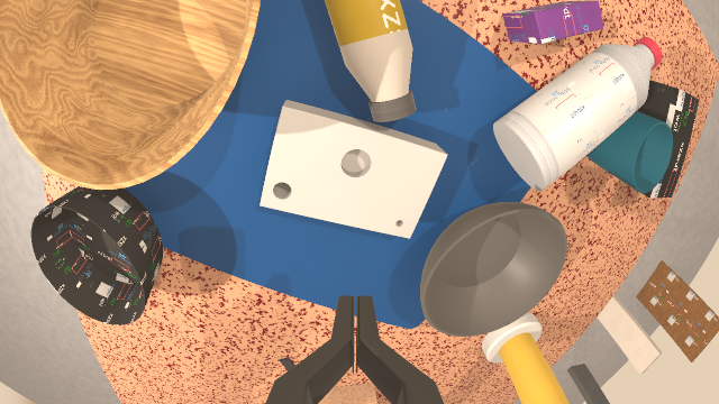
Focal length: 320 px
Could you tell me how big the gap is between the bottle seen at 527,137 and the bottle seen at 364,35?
0.066 m
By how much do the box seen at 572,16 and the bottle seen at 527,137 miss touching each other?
0.020 m
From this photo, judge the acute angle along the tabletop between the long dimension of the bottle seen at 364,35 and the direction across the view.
74°
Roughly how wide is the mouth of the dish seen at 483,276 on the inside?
0.143 m
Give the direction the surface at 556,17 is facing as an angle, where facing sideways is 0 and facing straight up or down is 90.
90°
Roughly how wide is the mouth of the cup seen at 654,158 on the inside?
0.066 m
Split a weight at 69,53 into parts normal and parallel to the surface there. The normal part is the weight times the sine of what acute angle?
16°
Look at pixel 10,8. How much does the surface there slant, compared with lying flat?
78°
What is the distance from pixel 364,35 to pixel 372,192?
0.109 m
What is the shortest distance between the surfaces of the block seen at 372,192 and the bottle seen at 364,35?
0.006 m
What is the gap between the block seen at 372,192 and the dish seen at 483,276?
0.021 m
